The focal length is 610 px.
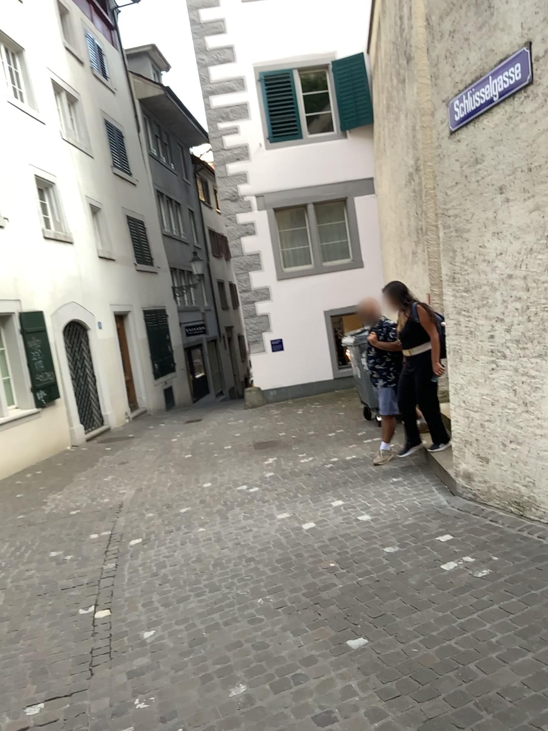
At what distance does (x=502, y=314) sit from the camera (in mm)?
3678

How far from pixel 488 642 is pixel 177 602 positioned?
6.34 feet

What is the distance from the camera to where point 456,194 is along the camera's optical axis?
399cm

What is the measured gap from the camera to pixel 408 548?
12.1 ft

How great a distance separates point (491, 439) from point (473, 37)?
2.47 meters

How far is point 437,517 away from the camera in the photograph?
4.12m

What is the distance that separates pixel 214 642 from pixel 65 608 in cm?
144

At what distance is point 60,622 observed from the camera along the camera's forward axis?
12.4ft

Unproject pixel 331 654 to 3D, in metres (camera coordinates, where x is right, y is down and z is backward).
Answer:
(0.26, 1.30, -2.68)

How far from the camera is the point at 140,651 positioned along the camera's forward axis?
3.17 metres

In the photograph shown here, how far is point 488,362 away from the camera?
3.87m

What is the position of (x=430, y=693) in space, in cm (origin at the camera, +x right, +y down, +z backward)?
(58, 122, -222)

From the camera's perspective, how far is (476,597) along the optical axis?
2.88m

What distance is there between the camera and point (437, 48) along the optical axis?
4.11 meters

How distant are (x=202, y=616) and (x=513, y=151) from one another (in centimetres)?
311

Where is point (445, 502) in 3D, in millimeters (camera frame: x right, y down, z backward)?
(1230, 1033, -4344)
